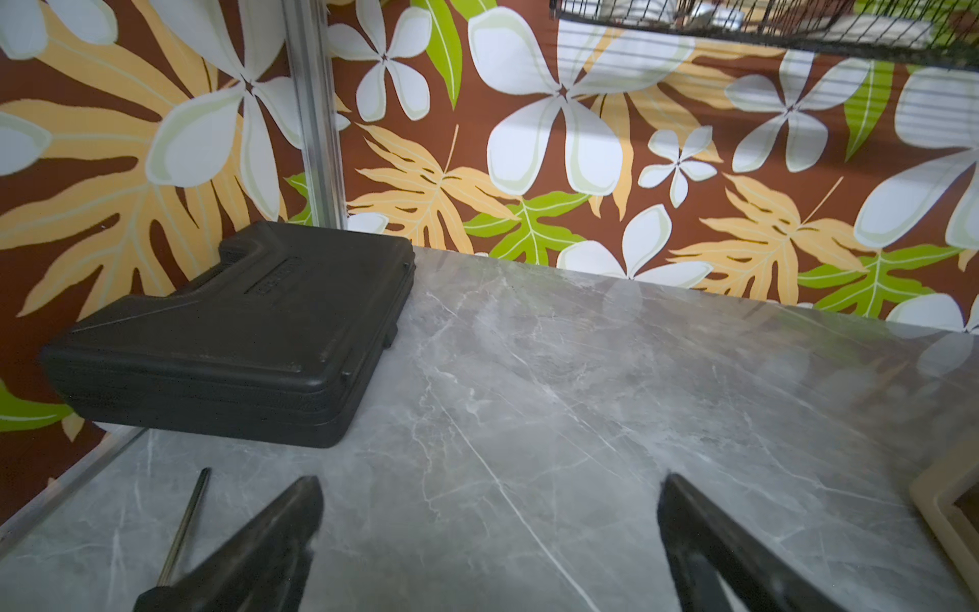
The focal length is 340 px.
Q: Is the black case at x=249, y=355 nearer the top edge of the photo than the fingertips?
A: yes
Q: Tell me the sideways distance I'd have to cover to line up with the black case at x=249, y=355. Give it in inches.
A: 6 left
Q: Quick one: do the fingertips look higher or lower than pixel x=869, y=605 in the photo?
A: higher
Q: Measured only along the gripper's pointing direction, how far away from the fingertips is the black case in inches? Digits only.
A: 5
